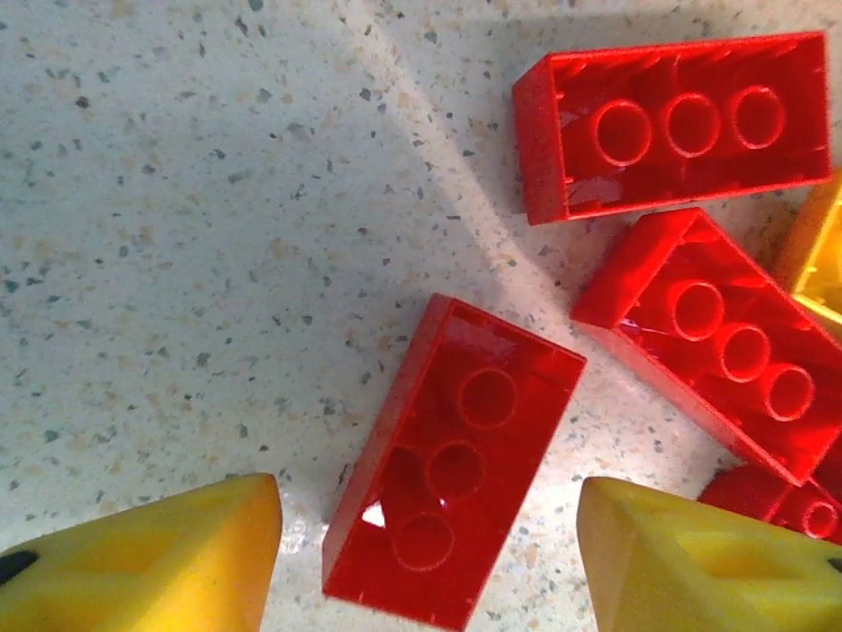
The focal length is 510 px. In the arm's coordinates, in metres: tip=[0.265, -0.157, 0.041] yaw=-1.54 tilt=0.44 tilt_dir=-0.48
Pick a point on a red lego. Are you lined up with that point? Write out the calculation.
Red lego: at (480, 391)
Going straight down, the gripper lands at: (415, 479)
Offset right in the image ~ 0.014 m
Offset up in the image ~ 0.018 m
Image right, in the arm's axes = (cos(yaw), sin(yaw)) = (cos(-1.54), sin(-1.54)) = (0.031, -1.000)
Image up, in the arm's axes = (-sin(yaw), cos(yaw)) = (1.000, 0.031)
Move = offset right * image right + offset up * image up = 0.014 * (0.031, -1.000) + 0.018 * (1.000, 0.031) = (0.018, -0.013) m
Target = tip + move = (0.265, -0.157) + (0.018, -0.013) = (0.283, -0.170) m
Distance to move = sqrt(0.018**2 + (-0.013)**2) = 0.022 m
Lined up (within 0.02 m)? 0.022 >= 0.02, so no
